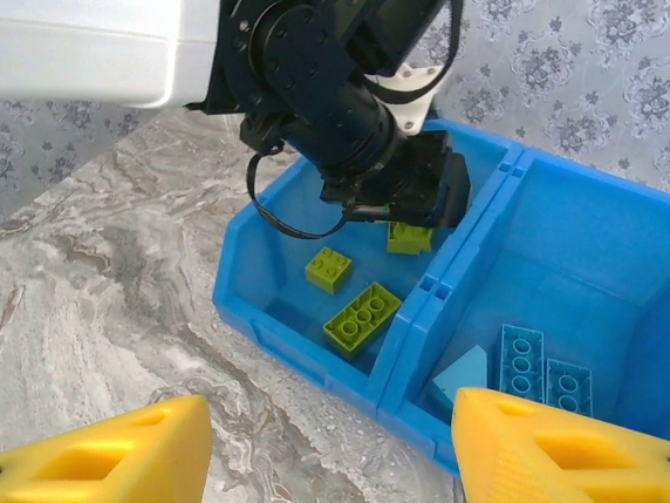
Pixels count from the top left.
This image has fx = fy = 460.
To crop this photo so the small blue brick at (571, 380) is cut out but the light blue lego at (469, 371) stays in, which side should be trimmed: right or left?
right
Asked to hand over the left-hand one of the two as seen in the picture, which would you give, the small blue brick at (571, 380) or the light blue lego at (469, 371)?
the light blue lego
